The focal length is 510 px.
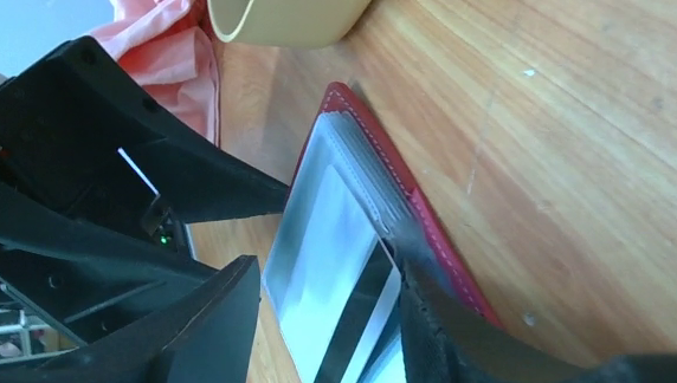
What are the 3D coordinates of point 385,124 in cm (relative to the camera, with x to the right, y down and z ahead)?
(1.6, -2.2, 17.0)

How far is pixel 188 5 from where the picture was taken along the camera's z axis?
1.102ft

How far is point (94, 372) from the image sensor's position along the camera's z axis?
0.208 feet

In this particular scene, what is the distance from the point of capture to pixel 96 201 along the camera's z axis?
0.754ft

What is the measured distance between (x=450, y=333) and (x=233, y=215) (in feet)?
0.584

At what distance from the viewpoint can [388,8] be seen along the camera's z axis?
0.168m

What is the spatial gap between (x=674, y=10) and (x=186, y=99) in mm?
332

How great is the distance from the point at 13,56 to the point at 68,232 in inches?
21.68

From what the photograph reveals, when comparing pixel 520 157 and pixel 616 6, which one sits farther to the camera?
pixel 520 157

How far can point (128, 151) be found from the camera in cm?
24.0

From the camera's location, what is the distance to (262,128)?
284 millimetres

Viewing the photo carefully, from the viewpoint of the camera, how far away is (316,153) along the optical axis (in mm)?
183

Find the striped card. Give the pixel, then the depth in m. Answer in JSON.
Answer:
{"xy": [349, 316], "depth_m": 0.167}

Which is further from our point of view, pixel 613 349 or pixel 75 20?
pixel 75 20

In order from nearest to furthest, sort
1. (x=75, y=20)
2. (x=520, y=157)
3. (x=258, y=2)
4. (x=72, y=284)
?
(x=520, y=157) → (x=258, y=2) → (x=72, y=284) → (x=75, y=20)

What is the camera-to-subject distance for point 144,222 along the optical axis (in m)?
0.250

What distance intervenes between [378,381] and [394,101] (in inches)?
3.49

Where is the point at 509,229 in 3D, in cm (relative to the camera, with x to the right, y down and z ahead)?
(4.1, 0.9, 12.1)
